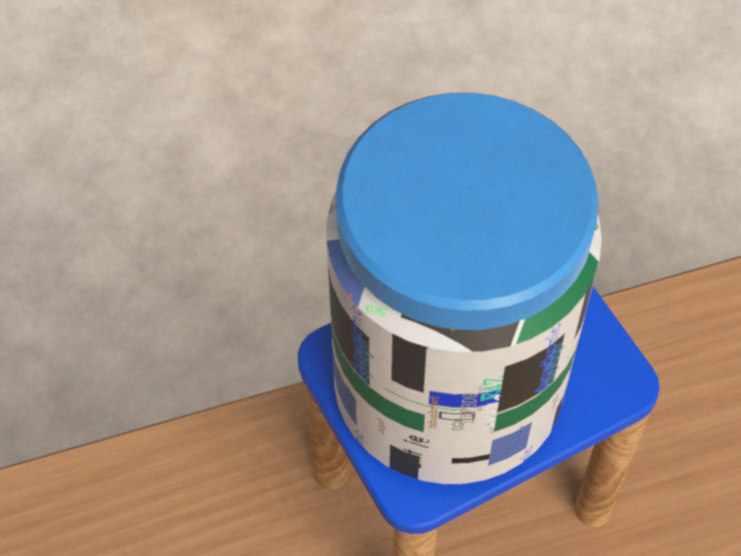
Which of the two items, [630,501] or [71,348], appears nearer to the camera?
[630,501]

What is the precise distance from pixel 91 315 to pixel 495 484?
917mm

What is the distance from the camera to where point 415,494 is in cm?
48.8

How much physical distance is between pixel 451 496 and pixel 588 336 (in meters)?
0.081

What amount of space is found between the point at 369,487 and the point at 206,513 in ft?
0.450

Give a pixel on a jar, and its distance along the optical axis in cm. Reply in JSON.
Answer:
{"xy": [458, 283], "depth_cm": 38.9}

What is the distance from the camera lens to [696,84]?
1.492m

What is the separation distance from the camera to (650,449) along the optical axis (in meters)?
0.620

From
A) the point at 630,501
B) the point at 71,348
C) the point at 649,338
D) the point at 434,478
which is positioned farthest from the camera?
the point at 71,348

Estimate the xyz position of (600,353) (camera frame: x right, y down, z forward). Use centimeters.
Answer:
(8.3, 2.7, 51.6)

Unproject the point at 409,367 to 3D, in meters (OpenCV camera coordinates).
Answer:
(0.011, 0.026, 0.416)

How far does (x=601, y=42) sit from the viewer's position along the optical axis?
152.1cm

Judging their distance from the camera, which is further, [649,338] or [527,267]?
[649,338]

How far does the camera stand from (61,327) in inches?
53.01

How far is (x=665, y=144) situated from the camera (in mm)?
1453

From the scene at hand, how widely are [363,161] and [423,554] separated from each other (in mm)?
166

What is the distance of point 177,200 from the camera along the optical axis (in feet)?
4.658

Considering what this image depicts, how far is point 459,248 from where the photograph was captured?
0.395 metres
